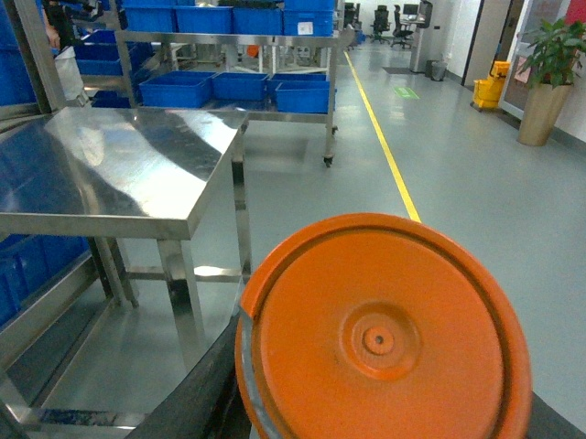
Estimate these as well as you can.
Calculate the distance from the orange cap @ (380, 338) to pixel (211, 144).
The Euclidean distance from the orange cap @ (380, 338) to pixel (211, 144) measures 83.2 cm.
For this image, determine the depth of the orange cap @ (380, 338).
Relative to the camera, the orange cap @ (380, 338) sits at a depth of 6.7 cm.
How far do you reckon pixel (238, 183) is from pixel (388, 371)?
The straight-line distance between pixel (238, 183) and pixel (388, 371) is 109.8 cm.
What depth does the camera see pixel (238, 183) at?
Seen from the camera, pixel (238, 183) lies at a depth of 113.1 cm.
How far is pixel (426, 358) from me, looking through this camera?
The camera's distance to pixel (426, 358) comes out to 6.5 cm.
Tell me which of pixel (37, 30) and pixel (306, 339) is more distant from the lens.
Out of pixel (37, 30) and pixel (306, 339), the one further from the camera is pixel (37, 30).
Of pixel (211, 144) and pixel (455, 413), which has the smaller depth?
Out of pixel (211, 144) and pixel (455, 413), closest to the camera is pixel (455, 413).
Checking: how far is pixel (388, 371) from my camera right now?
In camera coordinates, pixel (388, 371) has a depth of 6.6 cm.
